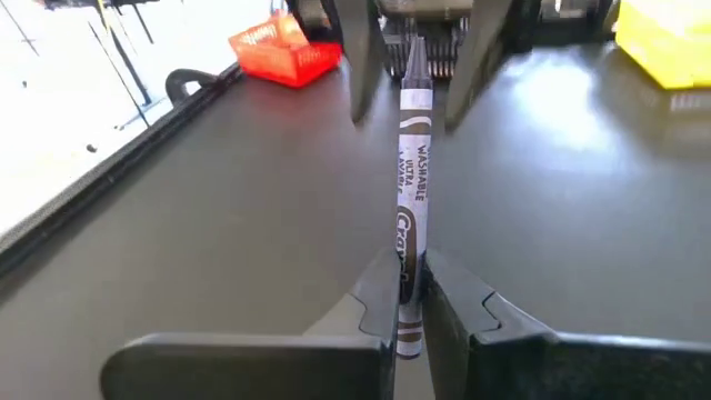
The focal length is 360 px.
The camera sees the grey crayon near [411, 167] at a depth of 0.093 m.
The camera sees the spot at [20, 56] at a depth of 3.196 m.
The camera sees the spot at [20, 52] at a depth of 3.200 m.
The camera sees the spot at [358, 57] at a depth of 0.191 m.
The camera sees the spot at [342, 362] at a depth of 0.034 m.
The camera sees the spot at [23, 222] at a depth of 0.304 m.
